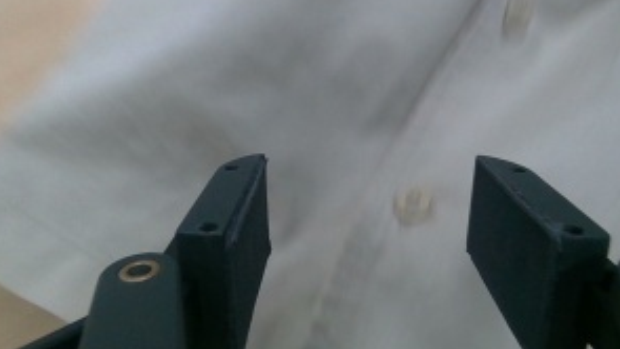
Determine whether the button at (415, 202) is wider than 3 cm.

No

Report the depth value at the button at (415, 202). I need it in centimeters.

Estimated at 14.3 cm.

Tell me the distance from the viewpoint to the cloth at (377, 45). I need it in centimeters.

Looks like 17.2 cm.

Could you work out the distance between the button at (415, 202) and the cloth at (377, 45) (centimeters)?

Just about 6.4 cm.

